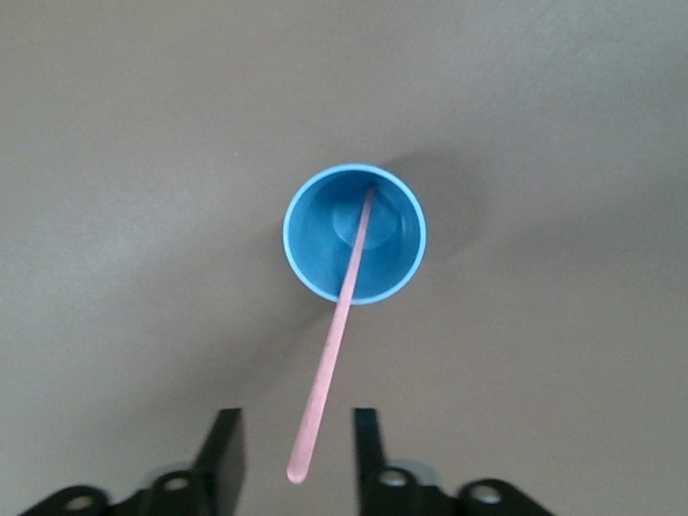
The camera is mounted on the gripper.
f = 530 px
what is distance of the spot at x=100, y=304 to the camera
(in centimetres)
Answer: 42.9
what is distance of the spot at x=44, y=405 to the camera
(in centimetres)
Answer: 45.2
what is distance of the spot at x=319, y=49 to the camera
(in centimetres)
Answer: 37.5
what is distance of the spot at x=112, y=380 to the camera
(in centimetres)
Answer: 44.1
